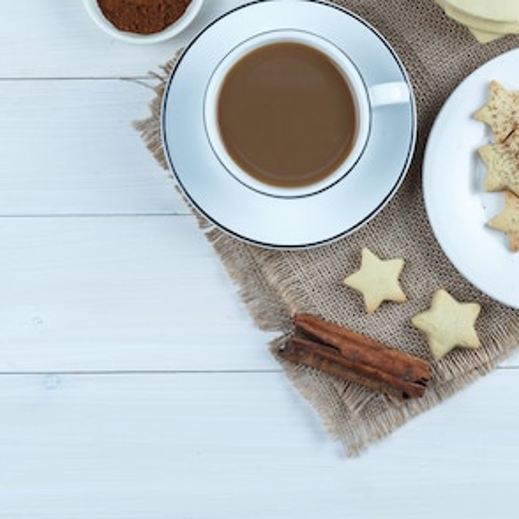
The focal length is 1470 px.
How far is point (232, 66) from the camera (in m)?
0.844
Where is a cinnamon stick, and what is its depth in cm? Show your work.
Position in the image: (353, 357)
Endpoints: (288, 336), (428, 383)
Size in the image = √((428 − 288)² + (383 − 336)²) = 148 px
Real size ≈ 8.8 cm
Depth = focal length × real size ÷ size in the image = 1470 × 8.8 ÷ 148 = 87.4 cm
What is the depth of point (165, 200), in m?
0.906
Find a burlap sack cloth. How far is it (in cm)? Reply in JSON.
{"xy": [403, 216], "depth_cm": 89.5}
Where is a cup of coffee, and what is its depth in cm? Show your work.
Position in the image: (292, 112)
Endpoints: (203, 122), (408, 99)
Size in the image = √((408 − 203)² + (122 − 99)²) = 206 px
Real size ≈ 11.9 cm
Depth = focal length × real size ÷ size in the image = 1470 × 11.9 ÷ 206 = 84.9 cm
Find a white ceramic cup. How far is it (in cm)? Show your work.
Position in the image: (353, 83)
Endpoints: (203, 120), (410, 94)
Size in the image = √((410 − 203)² + (120 − 94)²) = 209 px
Real size ≈ 11.9 cm
Depth = focal length × real size ÷ size in the image = 1470 × 11.9 ÷ 209 = 83.7 cm
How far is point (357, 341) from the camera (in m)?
0.886
